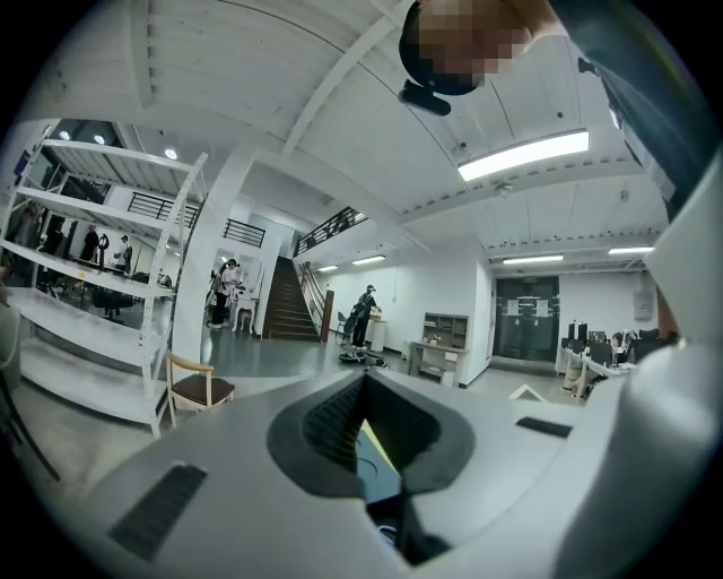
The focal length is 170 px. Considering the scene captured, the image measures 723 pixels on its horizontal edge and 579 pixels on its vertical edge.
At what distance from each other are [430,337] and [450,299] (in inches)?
31.19

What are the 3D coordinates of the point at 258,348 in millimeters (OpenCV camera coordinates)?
(-1524, 877, 2179)

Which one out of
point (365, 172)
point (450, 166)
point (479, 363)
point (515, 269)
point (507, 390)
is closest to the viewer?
point (450, 166)

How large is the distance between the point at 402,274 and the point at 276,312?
292.5cm

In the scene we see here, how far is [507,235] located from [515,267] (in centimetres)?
170.5

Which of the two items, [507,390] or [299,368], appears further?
[507,390]

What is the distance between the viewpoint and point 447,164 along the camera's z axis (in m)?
1.478

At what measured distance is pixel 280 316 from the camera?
3.406 meters

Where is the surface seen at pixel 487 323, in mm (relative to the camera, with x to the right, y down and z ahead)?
(2748, 776, 3225)

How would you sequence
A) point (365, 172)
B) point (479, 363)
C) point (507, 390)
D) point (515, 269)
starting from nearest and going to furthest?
point (365, 172)
point (507, 390)
point (479, 363)
point (515, 269)

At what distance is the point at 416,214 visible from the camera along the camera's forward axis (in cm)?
236.2

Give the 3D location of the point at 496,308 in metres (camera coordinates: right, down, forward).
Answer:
(3.840, 0.556, 4.140)

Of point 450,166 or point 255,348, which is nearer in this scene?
point 450,166

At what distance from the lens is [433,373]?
2.677m

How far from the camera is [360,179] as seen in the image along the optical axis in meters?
1.959

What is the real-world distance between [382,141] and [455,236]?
2.272 m

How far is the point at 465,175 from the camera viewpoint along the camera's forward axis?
117.9cm

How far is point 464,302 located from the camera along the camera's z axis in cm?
269.4

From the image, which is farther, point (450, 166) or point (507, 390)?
point (507, 390)

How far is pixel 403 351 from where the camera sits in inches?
124.38

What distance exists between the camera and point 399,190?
2065 millimetres

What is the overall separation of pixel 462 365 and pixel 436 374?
47.2 centimetres

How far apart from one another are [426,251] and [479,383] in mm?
2823
